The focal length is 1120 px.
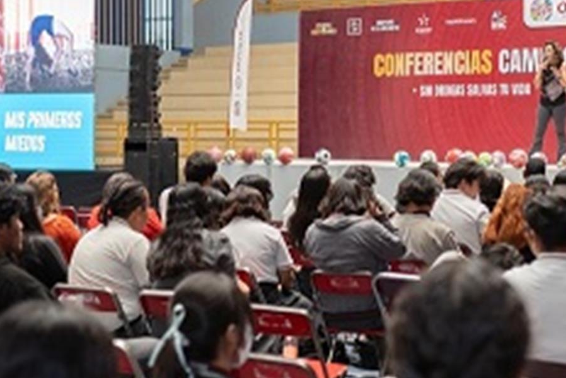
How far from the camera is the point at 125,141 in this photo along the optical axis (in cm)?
1282

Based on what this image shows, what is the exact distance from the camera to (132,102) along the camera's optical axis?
12.9 m

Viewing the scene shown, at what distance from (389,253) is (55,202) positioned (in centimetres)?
213

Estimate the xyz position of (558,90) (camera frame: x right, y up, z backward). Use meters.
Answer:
(3.12, 1.12, -12.52)

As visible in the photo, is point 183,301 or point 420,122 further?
point 420,122

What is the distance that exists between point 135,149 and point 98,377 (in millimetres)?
10945

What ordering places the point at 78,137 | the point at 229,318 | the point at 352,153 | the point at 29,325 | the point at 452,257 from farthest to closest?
the point at 352,153
the point at 78,137
the point at 452,257
the point at 229,318
the point at 29,325

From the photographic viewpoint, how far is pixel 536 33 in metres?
14.5

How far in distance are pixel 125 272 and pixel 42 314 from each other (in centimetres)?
336

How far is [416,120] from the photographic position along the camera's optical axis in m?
16.0

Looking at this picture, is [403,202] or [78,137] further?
[78,137]

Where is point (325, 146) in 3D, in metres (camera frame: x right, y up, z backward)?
(0.66, 0.66, -17.20)

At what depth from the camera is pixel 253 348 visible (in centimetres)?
503

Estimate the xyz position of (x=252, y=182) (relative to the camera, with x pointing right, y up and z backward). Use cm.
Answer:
(-18, 4, -688)

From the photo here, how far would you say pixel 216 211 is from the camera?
638 cm

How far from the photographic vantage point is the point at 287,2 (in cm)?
2244

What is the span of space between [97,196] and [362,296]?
8.71 metres

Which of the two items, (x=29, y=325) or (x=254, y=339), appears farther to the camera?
(x=254, y=339)

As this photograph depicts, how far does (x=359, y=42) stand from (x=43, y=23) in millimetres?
4671

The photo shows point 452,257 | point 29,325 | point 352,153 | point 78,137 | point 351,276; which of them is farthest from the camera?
point 352,153

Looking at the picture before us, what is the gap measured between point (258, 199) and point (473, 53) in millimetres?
9850

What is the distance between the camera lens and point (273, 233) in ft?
18.9

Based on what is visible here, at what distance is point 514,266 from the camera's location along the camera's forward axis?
4.58 metres
